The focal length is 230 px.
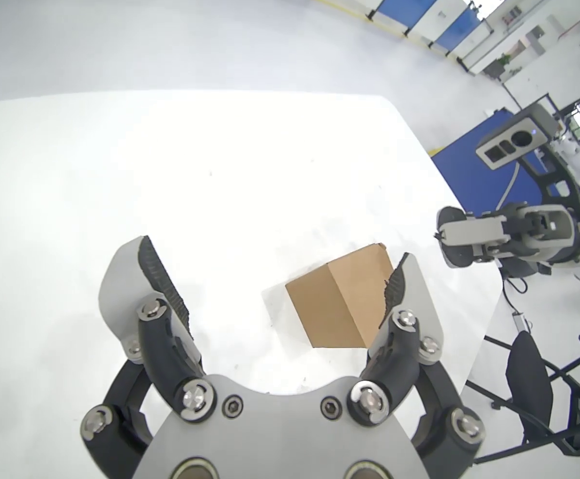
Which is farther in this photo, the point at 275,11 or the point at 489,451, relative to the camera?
the point at 275,11

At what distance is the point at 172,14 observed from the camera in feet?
4.402

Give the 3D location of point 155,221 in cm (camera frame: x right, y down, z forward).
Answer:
(-13.5, -1.9, 22.5)

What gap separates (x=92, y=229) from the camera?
19.3 centimetres

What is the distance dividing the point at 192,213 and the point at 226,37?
1.900 meters

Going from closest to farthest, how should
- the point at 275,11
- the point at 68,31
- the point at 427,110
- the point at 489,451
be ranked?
the point at 68,31, the point at 489,451, the point at 275,11, the point at 427,110

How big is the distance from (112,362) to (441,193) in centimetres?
70.5

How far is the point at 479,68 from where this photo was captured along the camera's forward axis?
467.6 centimetres

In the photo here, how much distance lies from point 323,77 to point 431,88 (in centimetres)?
263.3

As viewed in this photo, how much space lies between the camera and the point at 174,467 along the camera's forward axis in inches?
1.65

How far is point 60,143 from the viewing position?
0.663ft

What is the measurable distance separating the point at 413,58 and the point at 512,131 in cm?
490.3

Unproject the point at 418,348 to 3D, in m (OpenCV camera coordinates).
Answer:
(0.045, 0.039, 0.081)

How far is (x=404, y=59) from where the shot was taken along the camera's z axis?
3501 millimetres

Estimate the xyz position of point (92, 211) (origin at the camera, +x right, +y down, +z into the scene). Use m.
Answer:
(-0.180, -0.026, 0.198)

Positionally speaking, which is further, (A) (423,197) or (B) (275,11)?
(B) (275,11)

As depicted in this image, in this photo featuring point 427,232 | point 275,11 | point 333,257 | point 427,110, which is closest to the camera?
point 333,257

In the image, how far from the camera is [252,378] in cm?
21.6

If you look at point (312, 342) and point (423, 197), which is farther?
point (423, 197)

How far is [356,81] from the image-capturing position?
2.355m

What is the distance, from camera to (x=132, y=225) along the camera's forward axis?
8.36 inches

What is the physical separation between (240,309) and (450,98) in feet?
16.892

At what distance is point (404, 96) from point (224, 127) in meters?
3.409
